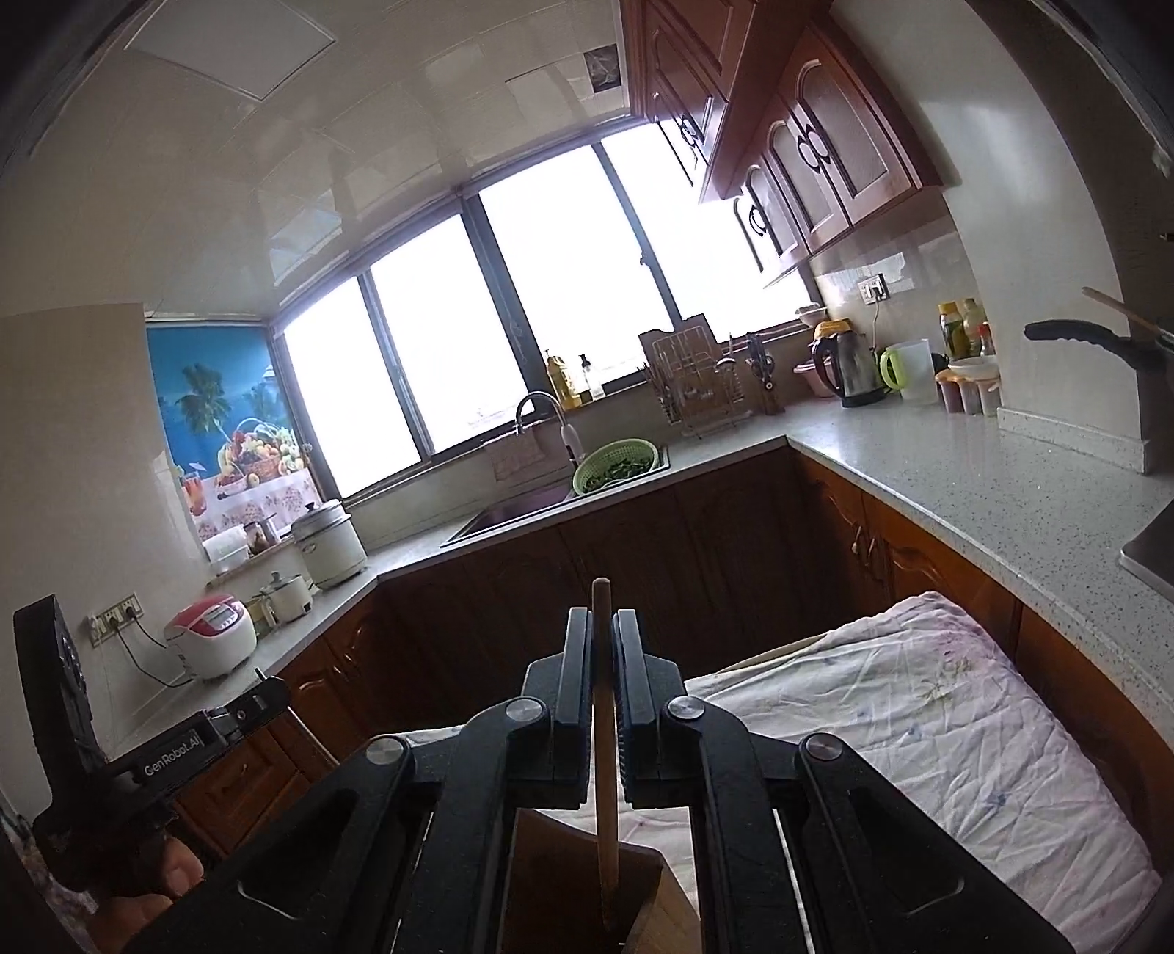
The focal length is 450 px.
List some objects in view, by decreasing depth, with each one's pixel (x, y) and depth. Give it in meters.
1. green plastic basket: [632, 450]; 1.590 m
2. white rice cooker: [332, 552]; 1.526 m
3. electric kettle: [844, 360]; 1.140 m
4. seasoning container: [957, 343]; 0.798 m
5. seasoning container: [948, 381]; 0.742 m
6. seasoning container: [971, 399]; 0.692 m

